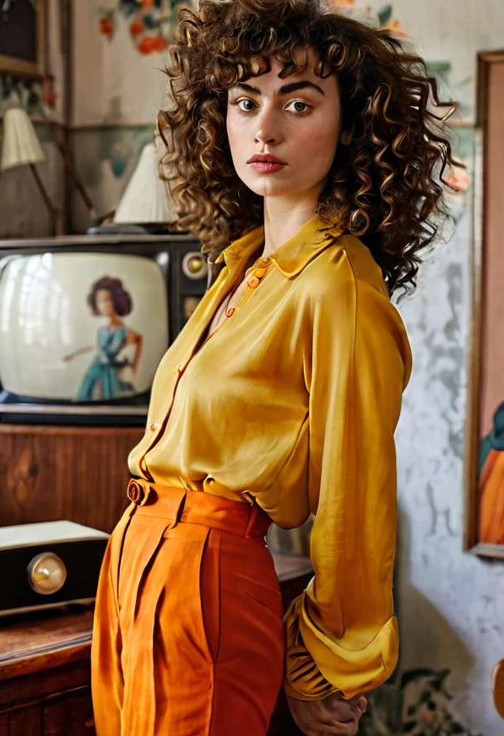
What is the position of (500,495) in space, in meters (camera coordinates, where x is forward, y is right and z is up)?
(2.18, 0.52, -0.27)

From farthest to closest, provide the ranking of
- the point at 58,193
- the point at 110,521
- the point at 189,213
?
the point at 58,193
the point at 110,521
the point at 189,213

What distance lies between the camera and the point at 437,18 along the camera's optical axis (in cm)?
215

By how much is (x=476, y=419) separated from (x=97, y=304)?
86 centimetres

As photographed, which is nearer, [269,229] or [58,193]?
[269,229]

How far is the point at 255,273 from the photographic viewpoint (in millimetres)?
1256

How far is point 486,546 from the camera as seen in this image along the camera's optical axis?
2202mm

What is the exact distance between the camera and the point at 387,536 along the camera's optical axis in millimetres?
1134

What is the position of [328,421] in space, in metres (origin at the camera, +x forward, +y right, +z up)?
(1.12, 0.08, -0.06)

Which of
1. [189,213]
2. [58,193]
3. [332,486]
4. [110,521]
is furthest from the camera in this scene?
[58,193]

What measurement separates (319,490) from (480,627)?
121 cm

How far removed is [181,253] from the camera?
5.85 feet

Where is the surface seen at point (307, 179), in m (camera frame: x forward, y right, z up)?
(1.20, 0.07, 0.22)

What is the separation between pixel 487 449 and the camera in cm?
219

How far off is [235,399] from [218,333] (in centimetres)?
11

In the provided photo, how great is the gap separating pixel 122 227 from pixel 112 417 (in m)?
0.39

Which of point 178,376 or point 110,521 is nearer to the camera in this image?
point 178,376

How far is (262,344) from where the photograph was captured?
1157 mm

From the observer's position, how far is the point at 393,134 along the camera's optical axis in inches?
47.5

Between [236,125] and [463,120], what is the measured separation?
1.06 meters

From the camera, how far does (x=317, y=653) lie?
3.75 ft

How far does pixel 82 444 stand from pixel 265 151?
869 mm

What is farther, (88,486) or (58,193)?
(58,193)
